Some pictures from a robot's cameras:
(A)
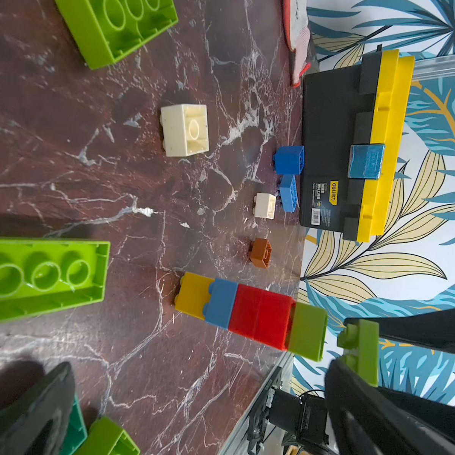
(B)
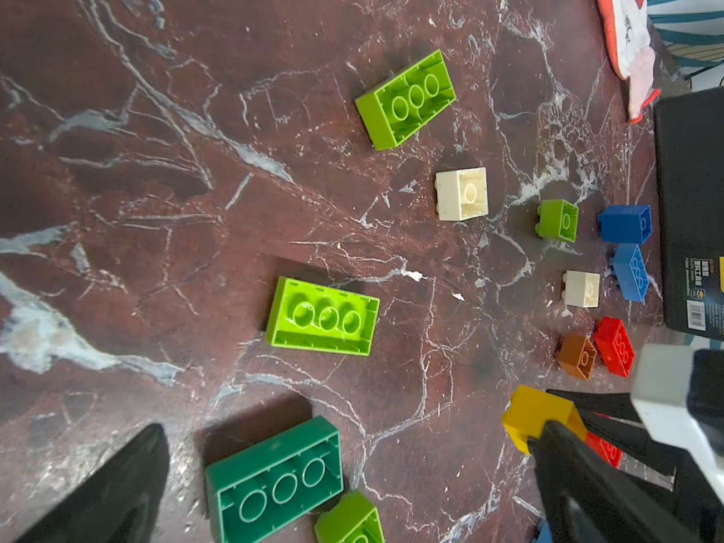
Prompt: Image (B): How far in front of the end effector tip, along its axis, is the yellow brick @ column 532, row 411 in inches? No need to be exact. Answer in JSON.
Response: {"answer_in": 4}

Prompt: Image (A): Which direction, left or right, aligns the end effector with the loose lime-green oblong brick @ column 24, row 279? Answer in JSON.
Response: {"answer": "left"}

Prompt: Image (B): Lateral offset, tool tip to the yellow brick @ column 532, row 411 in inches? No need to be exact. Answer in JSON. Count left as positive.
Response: {"left_in": -5}

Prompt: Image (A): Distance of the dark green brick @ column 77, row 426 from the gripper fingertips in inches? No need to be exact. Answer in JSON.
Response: {"answer_in": 3}

